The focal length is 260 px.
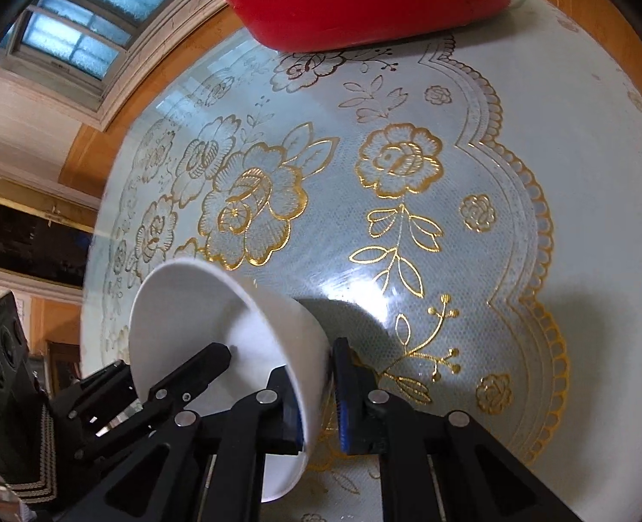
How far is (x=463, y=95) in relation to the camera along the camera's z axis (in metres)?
0.13

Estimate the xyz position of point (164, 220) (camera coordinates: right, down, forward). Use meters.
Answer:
(-0.180, -0.049, 0.263)

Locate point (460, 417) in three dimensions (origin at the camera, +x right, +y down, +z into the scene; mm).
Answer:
(43, 47, 62)

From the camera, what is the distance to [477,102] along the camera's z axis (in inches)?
5.06

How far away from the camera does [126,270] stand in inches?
11.67

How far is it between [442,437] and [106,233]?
0.58 meters

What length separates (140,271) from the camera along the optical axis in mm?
269

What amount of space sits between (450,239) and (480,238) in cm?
1.7

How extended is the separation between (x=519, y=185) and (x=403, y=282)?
8.7cm

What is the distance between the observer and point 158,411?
90 millimetres

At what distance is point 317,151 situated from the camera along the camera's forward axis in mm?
177

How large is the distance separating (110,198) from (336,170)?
1.857 ft

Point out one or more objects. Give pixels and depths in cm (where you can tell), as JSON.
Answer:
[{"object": "window", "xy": [82, 27]}, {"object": "bowl", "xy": [224, 318], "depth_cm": 14.3}]

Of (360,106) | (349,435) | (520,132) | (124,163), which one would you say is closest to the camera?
(349,435)

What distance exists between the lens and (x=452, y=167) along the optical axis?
0.427 feet

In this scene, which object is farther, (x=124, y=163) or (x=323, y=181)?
(x=124, y=163)

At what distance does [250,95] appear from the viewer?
0.24m

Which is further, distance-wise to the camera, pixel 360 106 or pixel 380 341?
pixel 360 106
